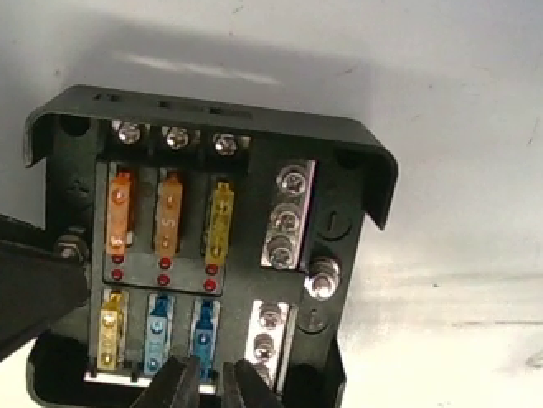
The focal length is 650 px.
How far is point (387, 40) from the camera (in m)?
0.172
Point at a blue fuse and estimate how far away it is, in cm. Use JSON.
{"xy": [159, 321], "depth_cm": 18.0}
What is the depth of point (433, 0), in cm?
16.7
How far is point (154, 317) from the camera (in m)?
0.180
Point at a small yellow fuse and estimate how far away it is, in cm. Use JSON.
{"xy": [218, 238], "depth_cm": 16.7}
